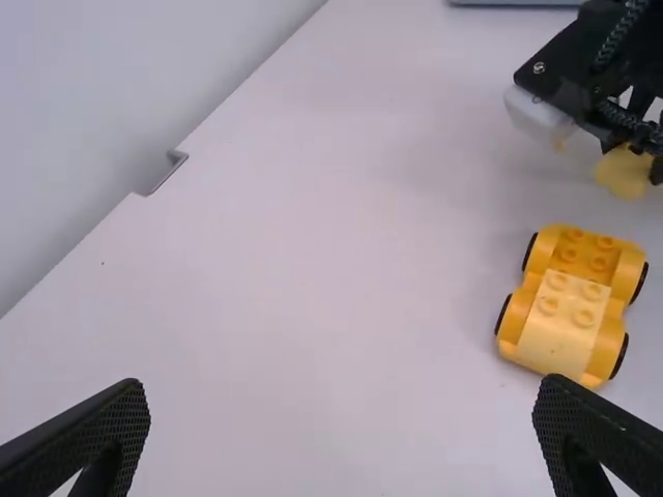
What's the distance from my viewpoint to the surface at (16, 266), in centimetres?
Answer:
38.4
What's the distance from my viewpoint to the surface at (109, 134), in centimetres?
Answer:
41.6
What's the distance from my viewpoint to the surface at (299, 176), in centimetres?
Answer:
37.4
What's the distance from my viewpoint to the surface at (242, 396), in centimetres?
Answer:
26.3
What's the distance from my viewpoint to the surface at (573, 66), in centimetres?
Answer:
19.5
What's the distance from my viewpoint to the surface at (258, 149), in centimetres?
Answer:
41.4
